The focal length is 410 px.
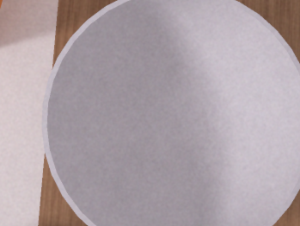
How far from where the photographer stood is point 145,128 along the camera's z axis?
278mm

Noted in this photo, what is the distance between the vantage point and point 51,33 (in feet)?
0.915

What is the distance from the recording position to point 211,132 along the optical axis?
0.932 feet

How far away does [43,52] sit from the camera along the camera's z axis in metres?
0.277

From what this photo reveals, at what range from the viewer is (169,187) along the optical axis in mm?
276

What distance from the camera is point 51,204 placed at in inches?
10.58

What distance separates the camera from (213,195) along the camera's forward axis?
0.886ft

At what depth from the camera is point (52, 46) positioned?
10.95 inches

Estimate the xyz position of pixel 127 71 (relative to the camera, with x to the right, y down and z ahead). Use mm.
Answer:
(-15, -28, 276)

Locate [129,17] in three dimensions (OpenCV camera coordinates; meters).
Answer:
(-0.013, -0.058, 0.251)

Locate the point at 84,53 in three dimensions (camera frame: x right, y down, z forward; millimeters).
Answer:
(-40, -36, 247)

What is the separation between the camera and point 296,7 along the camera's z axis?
1.000 feet
